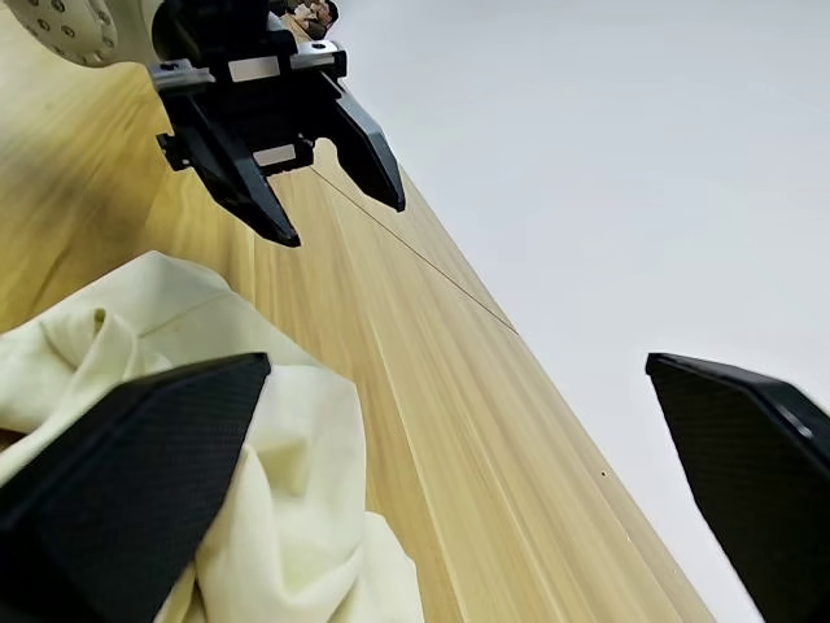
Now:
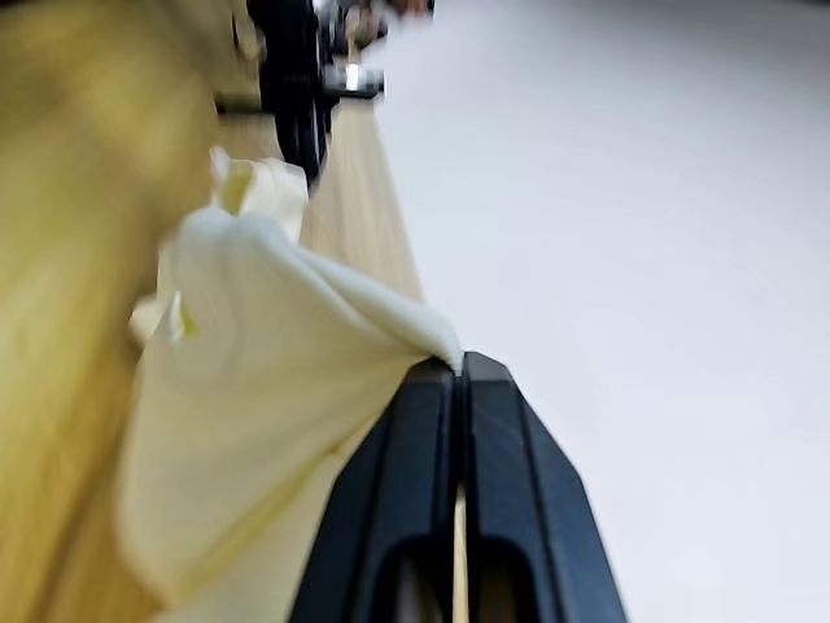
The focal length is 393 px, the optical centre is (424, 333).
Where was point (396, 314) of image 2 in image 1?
moved
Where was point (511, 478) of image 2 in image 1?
on the gripper
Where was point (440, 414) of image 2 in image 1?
on the gripper
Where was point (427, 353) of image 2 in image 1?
on the gripper
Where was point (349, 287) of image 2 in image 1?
moved
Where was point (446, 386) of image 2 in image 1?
on the gripper
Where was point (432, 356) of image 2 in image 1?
on the gripper
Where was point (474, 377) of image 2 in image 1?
on the gripper
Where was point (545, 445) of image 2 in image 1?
on the gripper
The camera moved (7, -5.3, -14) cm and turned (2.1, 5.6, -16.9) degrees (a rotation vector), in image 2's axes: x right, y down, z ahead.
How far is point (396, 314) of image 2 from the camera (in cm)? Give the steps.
Match in image 1: it moved, so can't triangulate
Estimated depth: about 9.2 cm
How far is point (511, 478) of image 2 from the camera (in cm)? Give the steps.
Match in image 1: it moves with the camera, so can't triangulate
Estimated depth: about 6.1 cm
